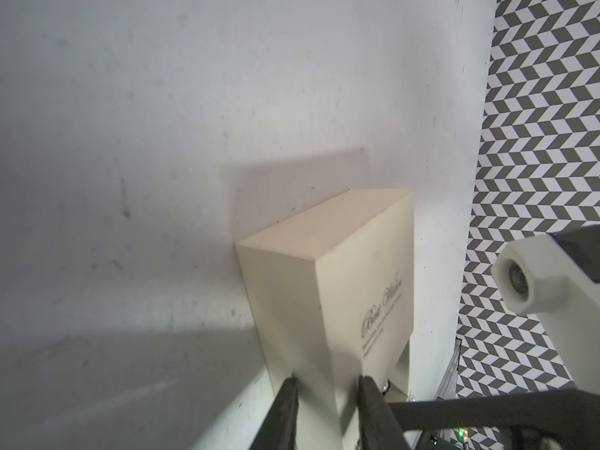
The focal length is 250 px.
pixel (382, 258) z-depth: 0.10m
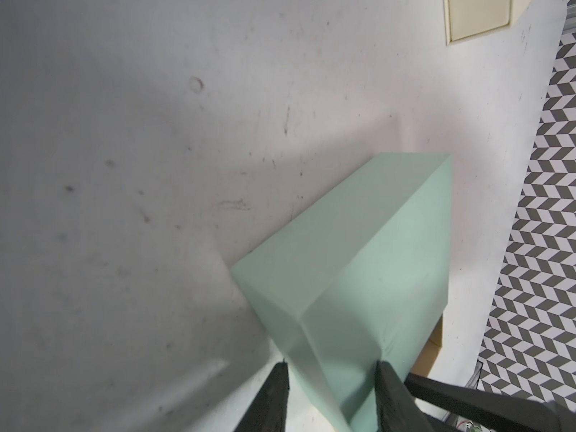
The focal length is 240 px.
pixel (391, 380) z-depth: 0.07m
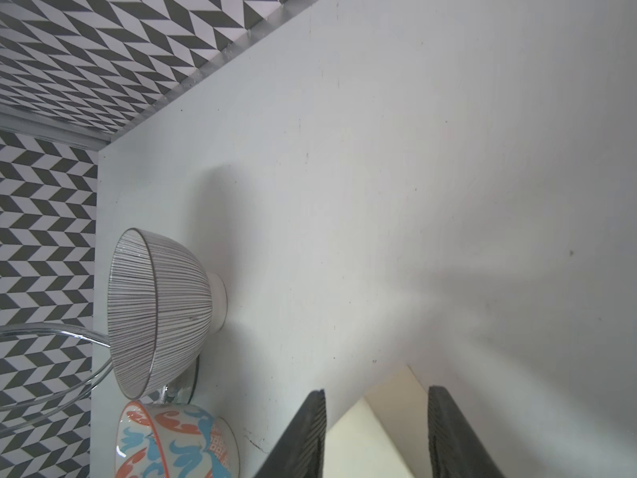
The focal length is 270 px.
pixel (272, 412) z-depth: 0.19m
